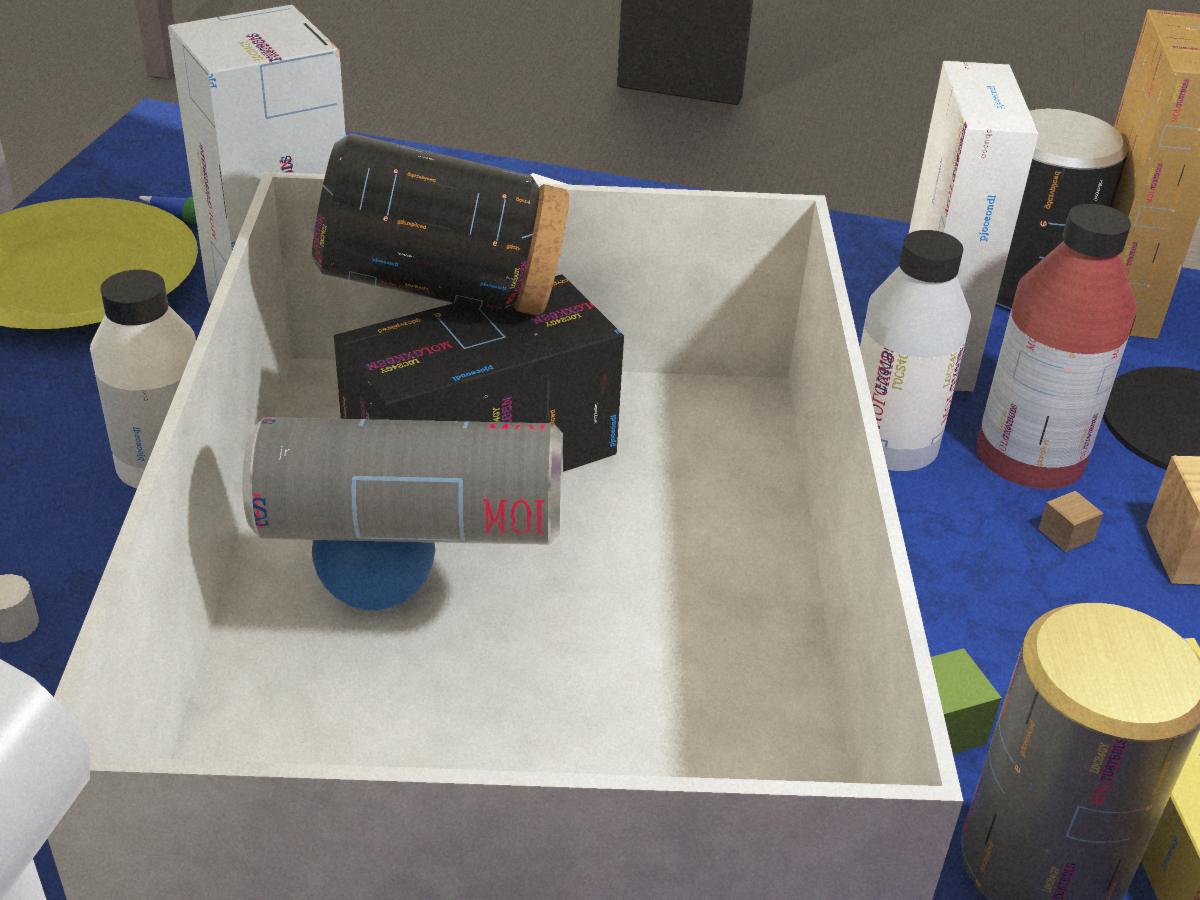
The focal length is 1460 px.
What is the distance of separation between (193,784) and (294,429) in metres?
0.19

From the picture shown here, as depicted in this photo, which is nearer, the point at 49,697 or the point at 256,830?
the point at 49,697

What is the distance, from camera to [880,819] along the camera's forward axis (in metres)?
0.47

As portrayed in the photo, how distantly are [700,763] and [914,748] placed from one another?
5.27 inches

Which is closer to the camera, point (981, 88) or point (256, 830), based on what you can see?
point (256, 830)

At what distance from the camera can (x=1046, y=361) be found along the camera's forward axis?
73.8 centimetres

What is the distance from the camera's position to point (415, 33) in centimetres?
285.1

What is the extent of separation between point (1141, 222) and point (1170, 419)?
4.70 inches

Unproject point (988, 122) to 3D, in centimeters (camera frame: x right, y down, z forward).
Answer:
(20.1, -17.0, 75.4)

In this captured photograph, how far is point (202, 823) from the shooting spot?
1.573 ft

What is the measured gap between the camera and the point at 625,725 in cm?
63.9

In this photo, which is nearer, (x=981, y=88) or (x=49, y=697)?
(x=49, y=697)

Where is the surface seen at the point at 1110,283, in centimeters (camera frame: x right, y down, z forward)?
(25.2, -8.2, 71.8)

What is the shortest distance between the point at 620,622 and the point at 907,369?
203mm

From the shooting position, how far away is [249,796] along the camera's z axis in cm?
47.1

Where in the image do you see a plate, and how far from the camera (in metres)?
(81, 255), 0.919 metres

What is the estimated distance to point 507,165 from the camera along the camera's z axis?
1046mm

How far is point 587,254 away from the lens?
31.45 inches
